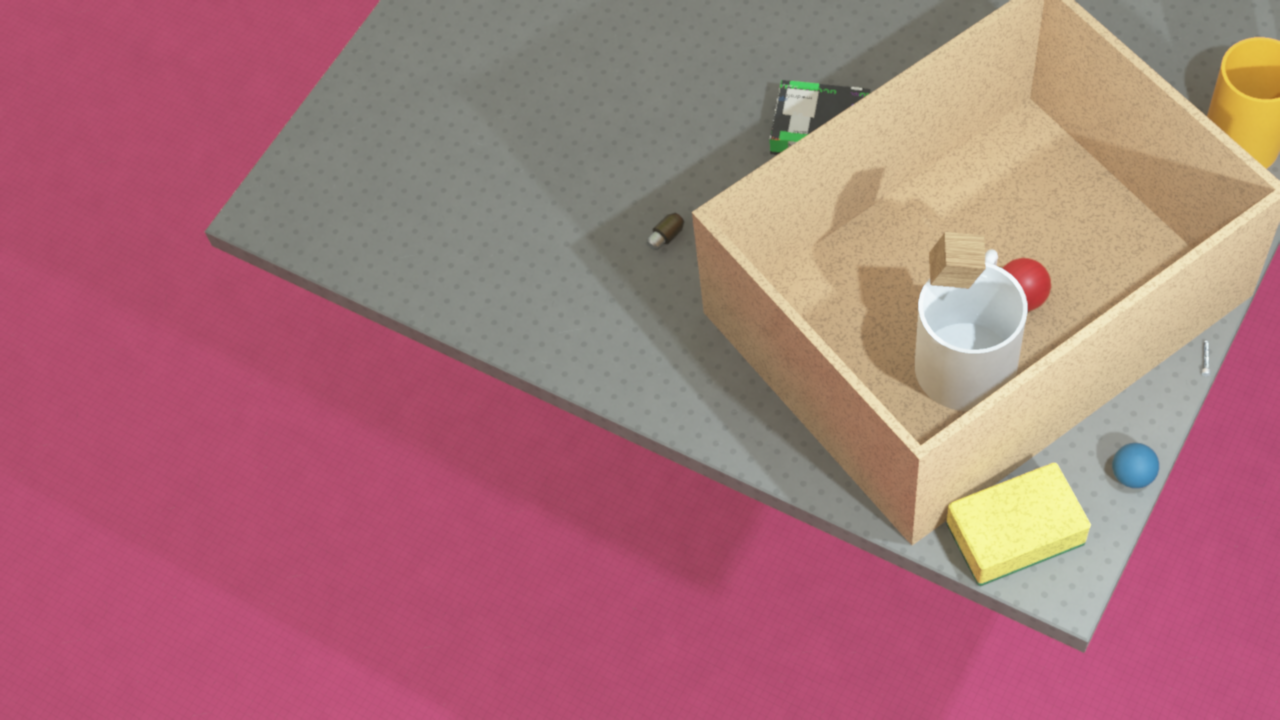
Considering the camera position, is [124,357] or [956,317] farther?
[124,357]

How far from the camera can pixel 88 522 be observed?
279.0 centimetres

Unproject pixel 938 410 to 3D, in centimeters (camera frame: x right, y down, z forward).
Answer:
(26.7, 4.5, 173.9)

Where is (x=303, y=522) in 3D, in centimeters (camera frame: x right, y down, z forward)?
(-47.7, 23.1, 276.0)

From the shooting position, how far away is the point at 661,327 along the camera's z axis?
1809 mm

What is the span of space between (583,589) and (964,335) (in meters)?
1.034

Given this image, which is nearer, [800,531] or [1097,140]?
[1097,140]

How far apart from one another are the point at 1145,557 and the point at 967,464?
1103mm

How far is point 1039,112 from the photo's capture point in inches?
74.21

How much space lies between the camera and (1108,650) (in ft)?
8.416

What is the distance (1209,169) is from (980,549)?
392 mm

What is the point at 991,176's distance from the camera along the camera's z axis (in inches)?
73.00

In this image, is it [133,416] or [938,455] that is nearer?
[938,455]

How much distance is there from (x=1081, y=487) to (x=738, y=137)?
48.6 centimetres

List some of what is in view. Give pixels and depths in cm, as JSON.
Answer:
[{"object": "block", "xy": [957, 260], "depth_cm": 163.7}, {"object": "mug", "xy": [970, 329], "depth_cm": 177.1}]

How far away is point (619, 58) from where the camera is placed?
6.449ft

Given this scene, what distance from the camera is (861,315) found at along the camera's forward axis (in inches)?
70.58

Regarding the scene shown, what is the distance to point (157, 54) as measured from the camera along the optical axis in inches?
125.97
